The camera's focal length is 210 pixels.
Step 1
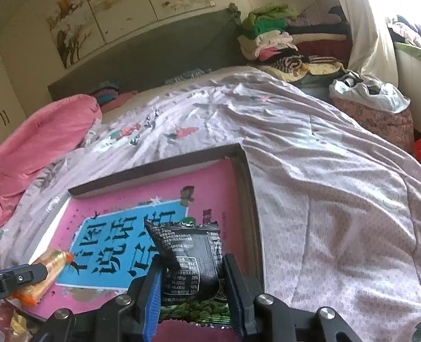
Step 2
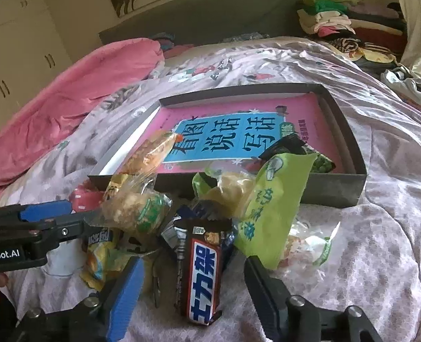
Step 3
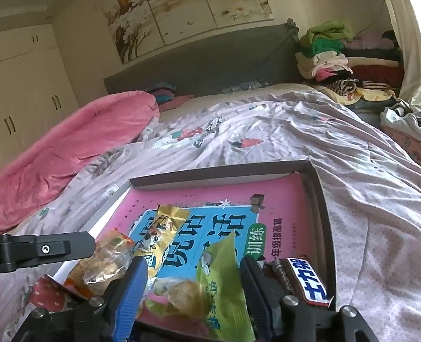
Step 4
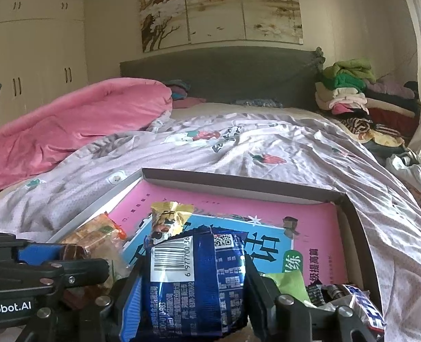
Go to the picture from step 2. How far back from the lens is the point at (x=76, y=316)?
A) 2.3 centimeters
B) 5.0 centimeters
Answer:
B
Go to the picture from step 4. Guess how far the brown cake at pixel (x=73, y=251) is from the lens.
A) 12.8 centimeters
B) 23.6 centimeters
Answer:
A
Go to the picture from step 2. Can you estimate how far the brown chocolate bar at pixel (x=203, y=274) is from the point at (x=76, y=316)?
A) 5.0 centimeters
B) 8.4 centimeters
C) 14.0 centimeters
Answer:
B
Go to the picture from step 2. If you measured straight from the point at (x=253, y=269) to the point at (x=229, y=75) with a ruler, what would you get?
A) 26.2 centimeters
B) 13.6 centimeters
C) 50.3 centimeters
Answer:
C
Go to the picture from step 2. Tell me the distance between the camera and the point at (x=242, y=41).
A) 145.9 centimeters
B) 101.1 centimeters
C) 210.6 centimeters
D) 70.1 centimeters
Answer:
A
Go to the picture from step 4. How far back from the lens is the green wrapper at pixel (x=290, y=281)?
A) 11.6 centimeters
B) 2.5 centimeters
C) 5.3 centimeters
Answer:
A
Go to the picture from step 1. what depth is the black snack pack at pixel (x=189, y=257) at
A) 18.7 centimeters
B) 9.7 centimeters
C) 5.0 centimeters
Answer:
B
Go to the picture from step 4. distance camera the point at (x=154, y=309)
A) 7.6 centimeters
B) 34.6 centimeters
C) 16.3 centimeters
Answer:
A
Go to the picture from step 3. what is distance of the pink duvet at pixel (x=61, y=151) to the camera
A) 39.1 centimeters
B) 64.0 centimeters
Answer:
B
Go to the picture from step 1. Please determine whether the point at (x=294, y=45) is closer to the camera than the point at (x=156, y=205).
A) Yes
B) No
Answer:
B
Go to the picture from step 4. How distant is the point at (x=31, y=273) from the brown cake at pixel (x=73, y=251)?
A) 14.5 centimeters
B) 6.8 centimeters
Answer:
B
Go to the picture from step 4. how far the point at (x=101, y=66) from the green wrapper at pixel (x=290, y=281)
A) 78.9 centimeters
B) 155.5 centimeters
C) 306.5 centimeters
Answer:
C
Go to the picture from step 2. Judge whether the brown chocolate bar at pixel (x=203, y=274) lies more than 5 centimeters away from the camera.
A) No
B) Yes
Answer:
B
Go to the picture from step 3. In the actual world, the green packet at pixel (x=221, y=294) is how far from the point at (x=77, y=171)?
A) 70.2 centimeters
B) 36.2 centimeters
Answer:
A
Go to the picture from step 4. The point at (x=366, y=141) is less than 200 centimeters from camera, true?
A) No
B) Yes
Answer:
B
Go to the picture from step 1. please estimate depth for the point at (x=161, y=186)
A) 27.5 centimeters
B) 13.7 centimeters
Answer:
A
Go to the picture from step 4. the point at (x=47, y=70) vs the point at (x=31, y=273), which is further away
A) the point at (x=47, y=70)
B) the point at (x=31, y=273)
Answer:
A
